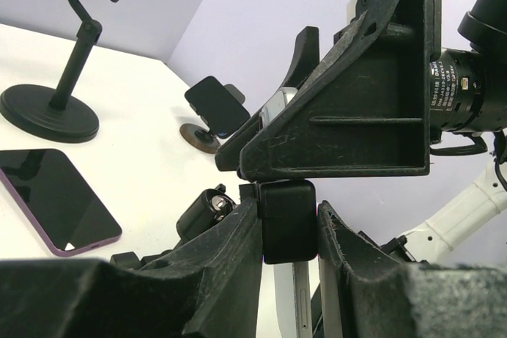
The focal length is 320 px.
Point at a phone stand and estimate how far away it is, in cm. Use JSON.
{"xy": [42, 109], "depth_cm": 41.9}
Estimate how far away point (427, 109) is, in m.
0.138
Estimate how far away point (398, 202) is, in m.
0.783
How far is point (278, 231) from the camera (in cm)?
13.2
